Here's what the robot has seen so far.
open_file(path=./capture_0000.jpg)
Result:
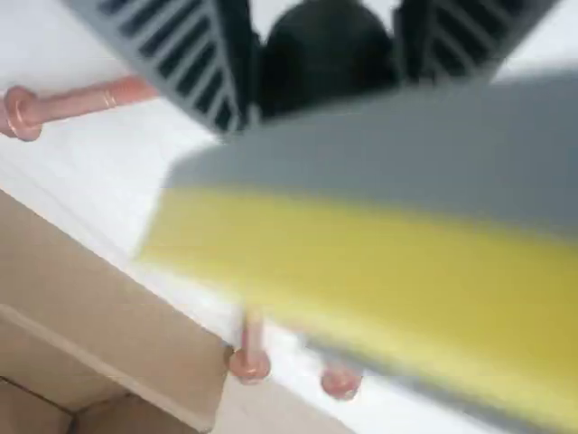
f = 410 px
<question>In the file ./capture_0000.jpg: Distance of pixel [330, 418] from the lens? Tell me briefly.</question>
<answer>The depth is 22.8 cm.</answer>
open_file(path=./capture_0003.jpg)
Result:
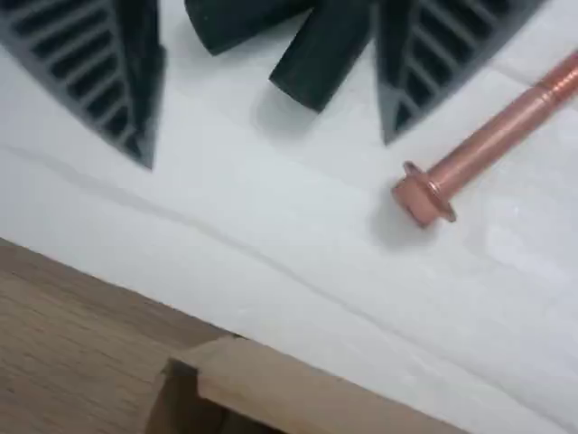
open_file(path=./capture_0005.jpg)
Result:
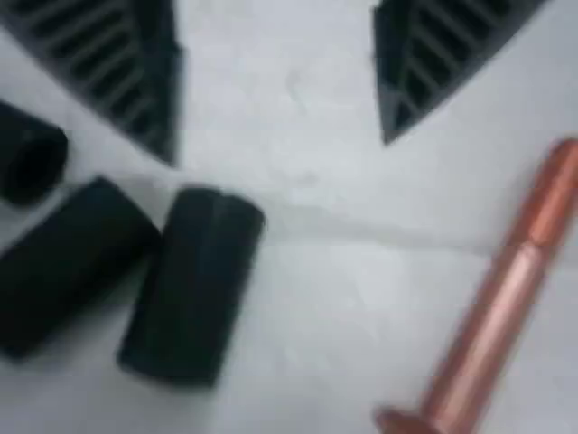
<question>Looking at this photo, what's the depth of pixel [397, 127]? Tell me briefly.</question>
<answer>It's about 8.6 cm away.</answer>
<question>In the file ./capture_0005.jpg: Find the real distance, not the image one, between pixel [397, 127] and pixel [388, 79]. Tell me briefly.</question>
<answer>Roughly 1.0 cm in a straight line.</answer>
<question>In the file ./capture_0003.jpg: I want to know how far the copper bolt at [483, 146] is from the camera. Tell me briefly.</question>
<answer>Close to 22.3 cm.</answer>
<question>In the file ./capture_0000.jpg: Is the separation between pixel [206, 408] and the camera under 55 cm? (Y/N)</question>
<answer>Y</answer>
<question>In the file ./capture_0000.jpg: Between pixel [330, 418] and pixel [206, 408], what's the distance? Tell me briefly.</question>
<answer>They're about 7.0 cm apart.</answer>
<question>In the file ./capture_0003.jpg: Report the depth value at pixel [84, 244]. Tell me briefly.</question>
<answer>About 25.4 cm.</answer>
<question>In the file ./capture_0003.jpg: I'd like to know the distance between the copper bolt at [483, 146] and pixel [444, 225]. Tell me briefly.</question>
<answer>Around 4.8 cm.</answer>
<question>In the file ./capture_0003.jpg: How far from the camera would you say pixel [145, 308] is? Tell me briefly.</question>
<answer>Estimated at 24.6 cm.</answer>
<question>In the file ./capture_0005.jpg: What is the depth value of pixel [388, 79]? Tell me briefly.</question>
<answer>Roughly 8.1 cm.</answer>
